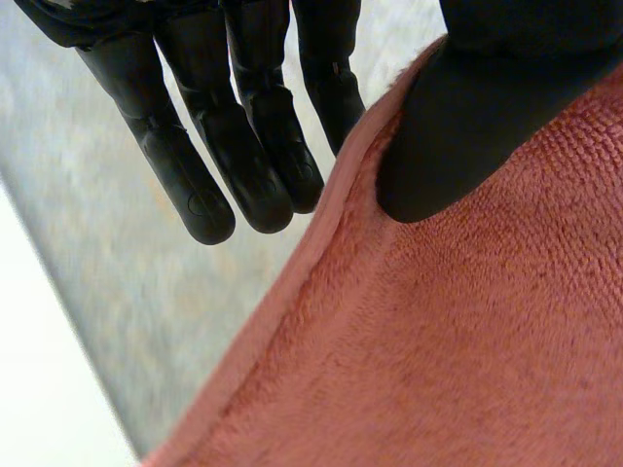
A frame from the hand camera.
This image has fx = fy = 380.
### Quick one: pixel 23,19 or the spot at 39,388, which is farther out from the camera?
pixel 23,19

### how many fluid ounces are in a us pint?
there are 16 us fluid ounces in a us pint.

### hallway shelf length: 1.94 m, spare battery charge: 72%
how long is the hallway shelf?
the hallway shelf is 1.94 m long.

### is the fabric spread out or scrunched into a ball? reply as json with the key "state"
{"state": "spread out"}

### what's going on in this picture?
a black robotic hand is at the edge of a fuzzy reddish cloth, with a blurry mottled grey surface behind it and a white area off to the left.

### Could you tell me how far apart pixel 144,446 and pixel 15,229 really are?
42 cm

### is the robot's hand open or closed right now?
it's open, with the fingers held apart from the thumb.

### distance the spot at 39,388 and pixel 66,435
8 cm

